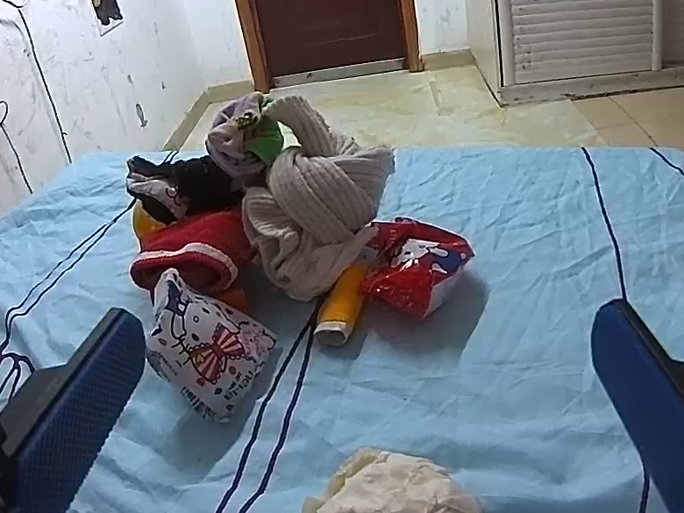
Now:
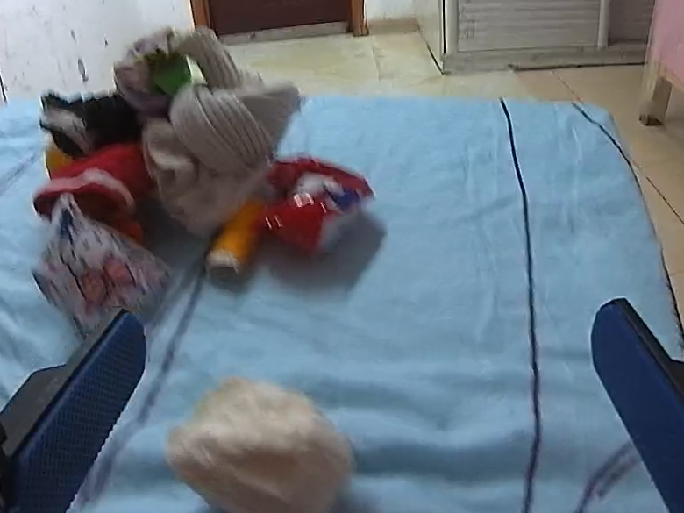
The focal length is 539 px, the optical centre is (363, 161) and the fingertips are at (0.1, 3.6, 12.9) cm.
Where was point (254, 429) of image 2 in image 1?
[391, 499]
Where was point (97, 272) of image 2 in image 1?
[209, 345]
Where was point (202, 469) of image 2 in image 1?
out of view
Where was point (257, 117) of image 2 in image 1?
[357, 183]
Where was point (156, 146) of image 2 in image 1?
[256, 214]
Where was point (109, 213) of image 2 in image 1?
[212, 283]
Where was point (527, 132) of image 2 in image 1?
[612, 179]
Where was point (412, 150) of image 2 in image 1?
[504, 204]
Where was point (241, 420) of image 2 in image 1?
[376, 490]
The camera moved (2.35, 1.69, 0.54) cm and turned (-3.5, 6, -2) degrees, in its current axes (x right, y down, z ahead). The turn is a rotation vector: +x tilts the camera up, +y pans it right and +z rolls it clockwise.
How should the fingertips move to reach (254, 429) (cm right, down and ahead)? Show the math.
Match in image 1: (391, 499)
Lens distortion: too large to triangulate
Depth ~ 14.7 cm
Right of the camera ~ -3.3 cm
Down from the camera ~ 8.2 cm
Offset = (right, down, depth) - fingertips = (-3.3, 8.2, 14.7) - (0.1, 3.6, 12.9) = (-3.4, 4.6, 1.8) cm
Between the fingers? no
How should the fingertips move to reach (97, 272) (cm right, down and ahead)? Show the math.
Match in image 1: (209, 345)
Lens distortion: too large to triangulate
Depth ~ 21.5 cm
Right of the camera ~ -11.8 cm
Down from the camera ~ 4.9 cm
Offset = (right, down, depth) - fingertips = (-11.8, 4.9, 21.5) - (0.1, 3.6, 12.9) = (-11.9, 1.3, 8.6) cm
Between the fingers? no
